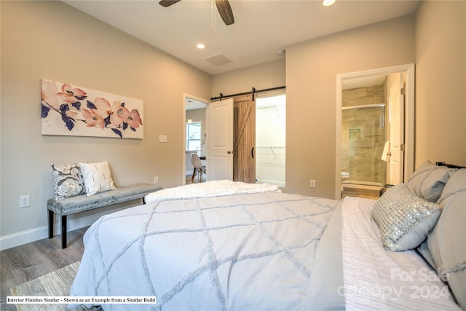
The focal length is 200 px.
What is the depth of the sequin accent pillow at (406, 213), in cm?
85.7
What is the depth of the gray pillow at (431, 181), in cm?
110.0
